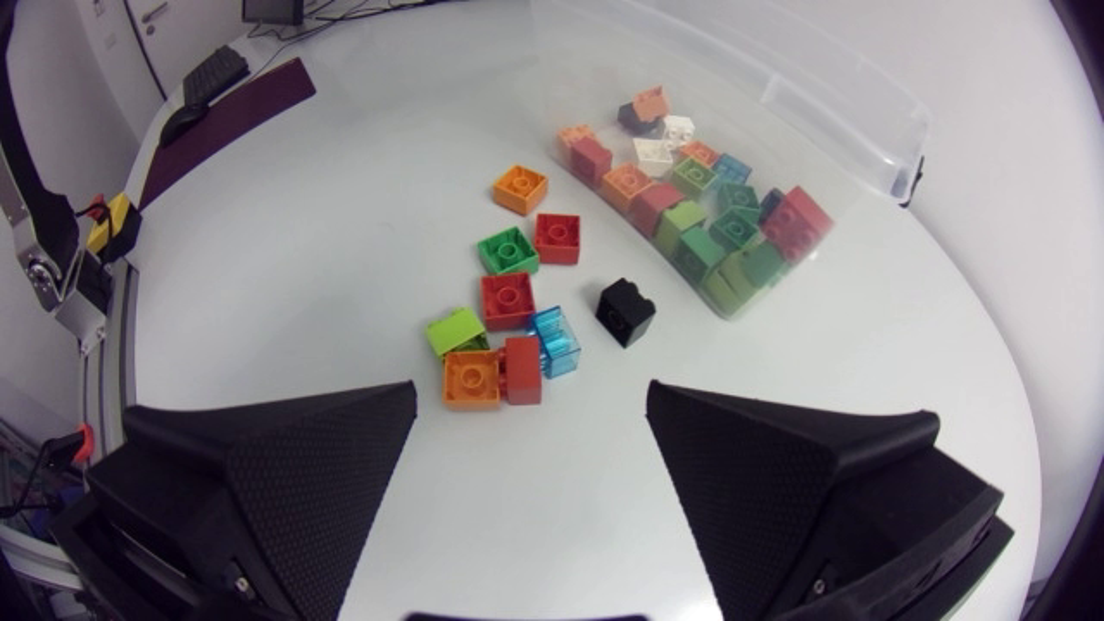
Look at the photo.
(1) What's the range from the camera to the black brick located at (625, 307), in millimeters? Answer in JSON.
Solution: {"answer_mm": 232}
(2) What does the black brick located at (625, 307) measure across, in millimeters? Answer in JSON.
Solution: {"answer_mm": 36}
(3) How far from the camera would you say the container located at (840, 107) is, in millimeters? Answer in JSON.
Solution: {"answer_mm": 210}
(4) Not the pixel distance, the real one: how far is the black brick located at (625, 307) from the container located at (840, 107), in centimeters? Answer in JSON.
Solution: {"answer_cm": 23.8}
